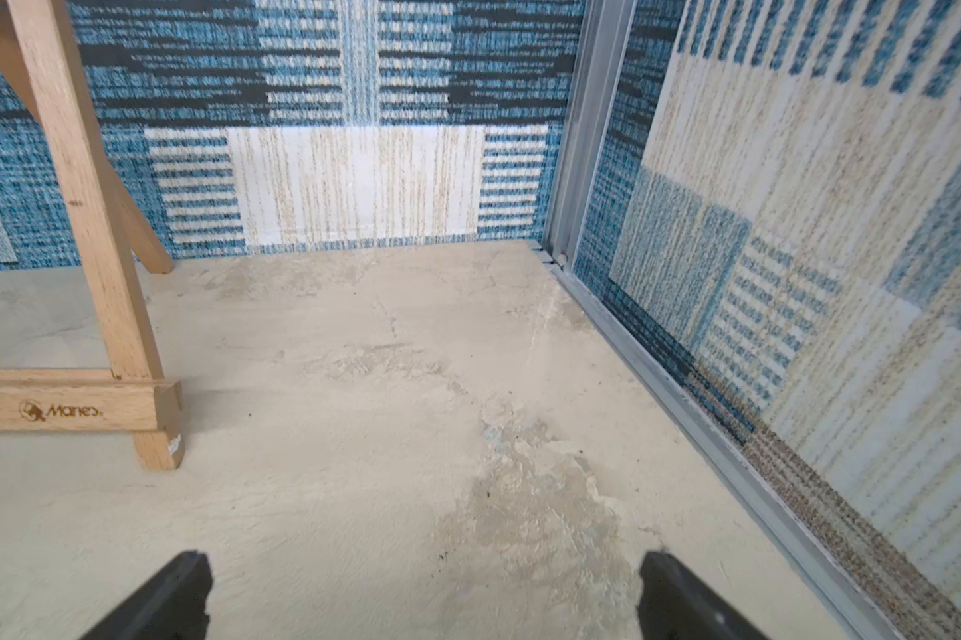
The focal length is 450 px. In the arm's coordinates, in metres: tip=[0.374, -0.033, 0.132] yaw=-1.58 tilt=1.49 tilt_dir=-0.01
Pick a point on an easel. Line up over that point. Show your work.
Easel: pixel (2, 407)
Spot straight below the gripper: below the image
Error right in the image ~ -0.197 m
Error up in the image ~ 0.103 m
Image right, in the arm's axes = (cos(yaw), sin(yaw)) = (cos(-1.58), sin(-1.58)) = (-0.009, -1.000)
Image up, in the arm's axes = (-sin(yaw), cos(yaw)) = (1.000, -0.009)
Move = error right * image right + error up * image up = -0.197 * (-0.009, -1.000) + 0.103 * (1.000, -0.009) = (0.105, 0.196) m
Goal = tip + move = (0.374, -0.033) + (0.105, 0.196) = (0.479, 0.163) m
Distance to move = sqrt(0.105**2 + 0.196**2) = 0.222 m
Lined up already (within 0.02 m)? 0.222 >= 0.02, so no
